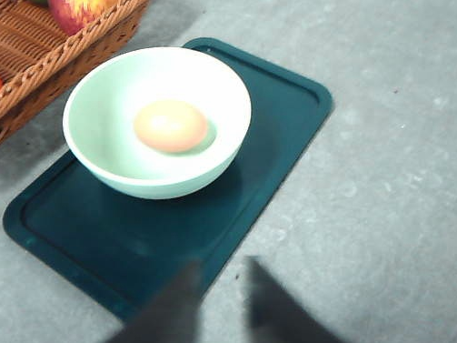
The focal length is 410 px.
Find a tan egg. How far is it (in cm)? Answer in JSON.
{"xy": [171, 126], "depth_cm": 32.7}
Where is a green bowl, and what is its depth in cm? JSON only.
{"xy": [104, 105], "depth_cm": 32.9}
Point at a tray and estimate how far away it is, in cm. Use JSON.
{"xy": [116, 244], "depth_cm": 30.4}
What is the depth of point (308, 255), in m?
0.30
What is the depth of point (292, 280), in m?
0.29
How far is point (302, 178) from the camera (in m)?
0.34
